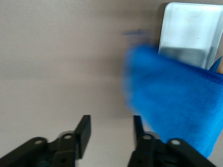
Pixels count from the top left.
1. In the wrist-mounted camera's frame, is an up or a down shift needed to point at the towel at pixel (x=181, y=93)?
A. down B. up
B
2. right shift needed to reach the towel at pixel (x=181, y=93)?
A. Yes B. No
A
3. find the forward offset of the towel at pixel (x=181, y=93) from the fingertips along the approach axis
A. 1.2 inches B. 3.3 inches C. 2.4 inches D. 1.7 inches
C
